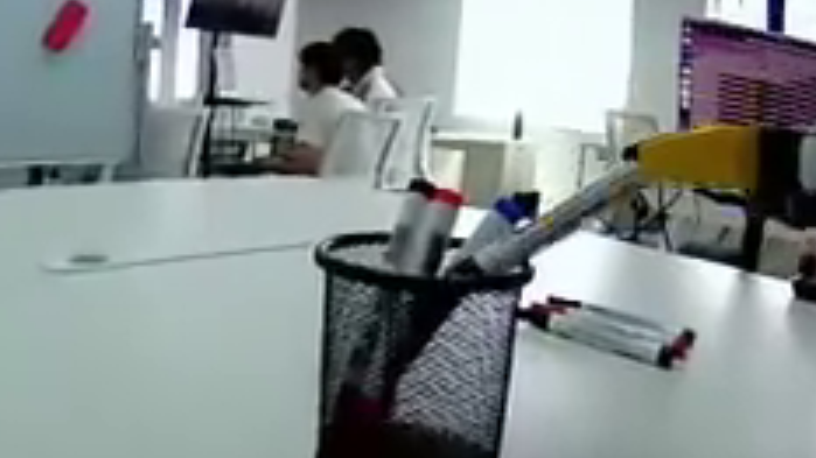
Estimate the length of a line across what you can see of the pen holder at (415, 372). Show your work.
Actual span ≈ 7.7 cm
Edges: (319, 361), (506, 392)
Apparent span = √((506 - 319)² + (392 - 361)²) = 190 px
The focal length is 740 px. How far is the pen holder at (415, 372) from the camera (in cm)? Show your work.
Depth = focal length × actual span / apparent span = 740 × 7.7 / 190 = 30.0 cm
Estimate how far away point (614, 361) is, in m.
0.495
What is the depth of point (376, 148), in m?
3.484
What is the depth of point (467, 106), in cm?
580.1
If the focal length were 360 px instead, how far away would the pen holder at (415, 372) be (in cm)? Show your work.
Depth = focal length × actual span / apparent span = 360 × 7.7 / 190 = 14.6 cm
